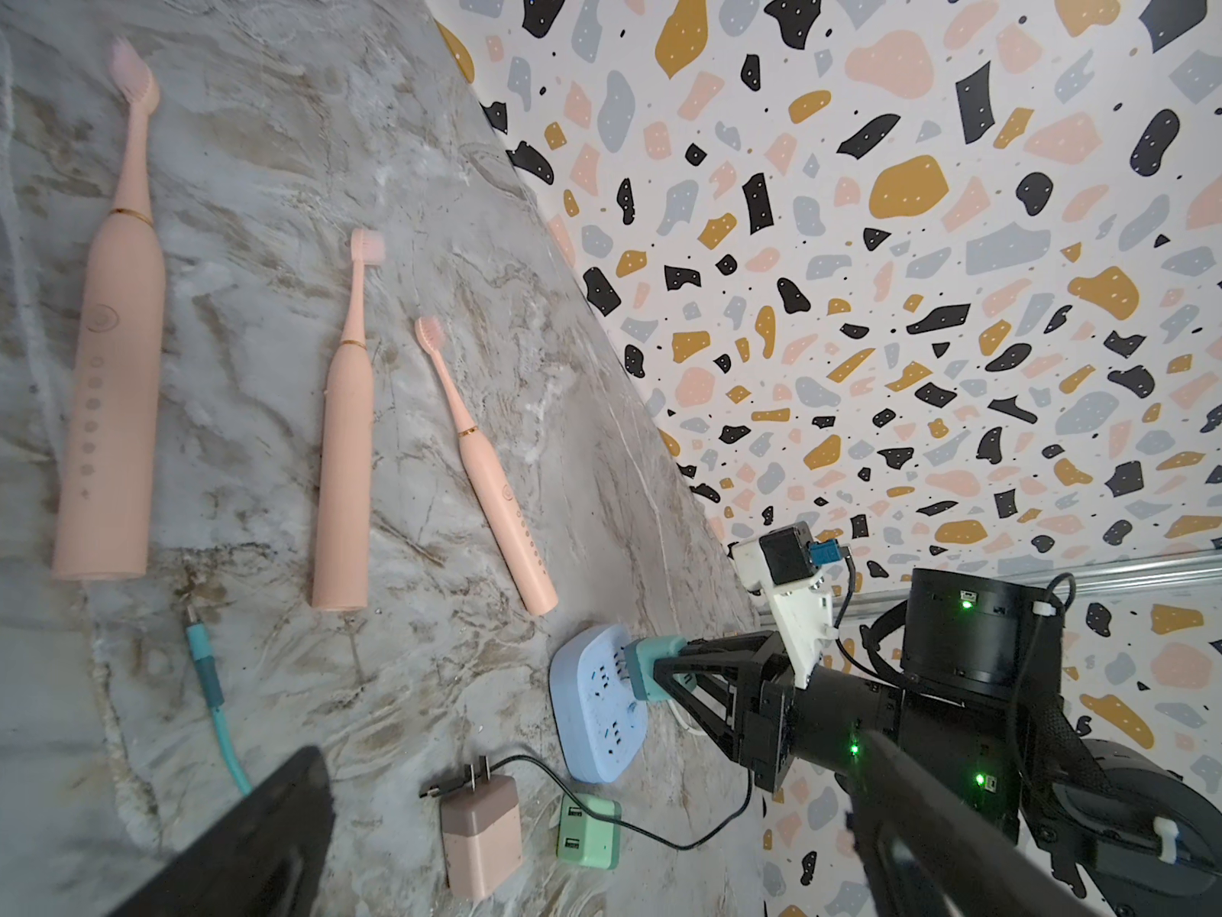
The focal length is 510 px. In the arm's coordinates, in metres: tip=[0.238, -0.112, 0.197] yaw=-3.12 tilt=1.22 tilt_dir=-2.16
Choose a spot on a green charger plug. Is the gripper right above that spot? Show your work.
Green charger plug: at (648, 663)
Going straight down, the gripper lands at: (145, 744)
Offset right in the image: about 0.290 m
Offset up in the image: about 0.044 m
Image right, in the arm's axes = (cos(yaw), sin(yaw)) = (cos(-3.12), sin(-3.12)) = (-1.000, -0.022)
Image up, in the arm's axes = (-sin(yaw), cos(yaw)) = (0.022, -1.000)
Move = offset right * image right + offset up * image up = 0.290 * (-1.000, -0.022) + 0.044 * (0.022, -1.000) = (-0.289, -0.050) m
Goal = tip + move = (0.238, -0.112) + (-0.289, -0.050) = (-0.051, -0.162) m
Distance to move = sqrt((-0.289)^2 + (-0.050)^2) = 0.293 m
Lined up (within 0.02 m)? 0.293 >= 0.02, so no
